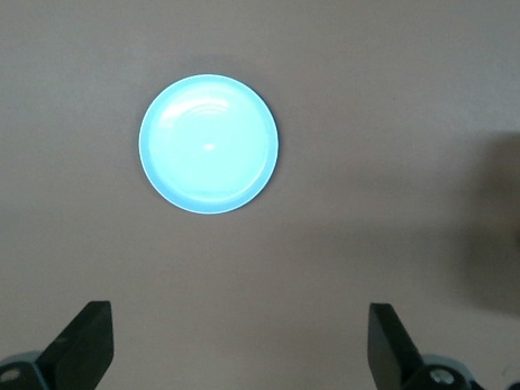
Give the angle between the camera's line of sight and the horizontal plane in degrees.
82
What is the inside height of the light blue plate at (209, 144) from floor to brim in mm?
10
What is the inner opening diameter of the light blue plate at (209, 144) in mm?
172
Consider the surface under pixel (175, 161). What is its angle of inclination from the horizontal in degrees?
2
